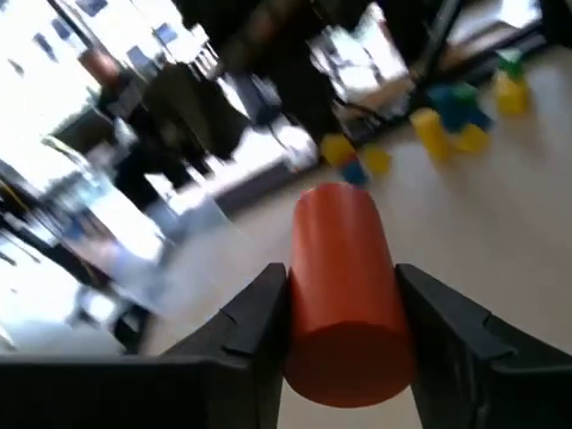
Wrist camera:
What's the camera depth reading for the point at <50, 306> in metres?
about 3.06 m
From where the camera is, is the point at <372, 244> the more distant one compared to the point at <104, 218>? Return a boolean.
false
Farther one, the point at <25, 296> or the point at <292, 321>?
the point at <25, 296>
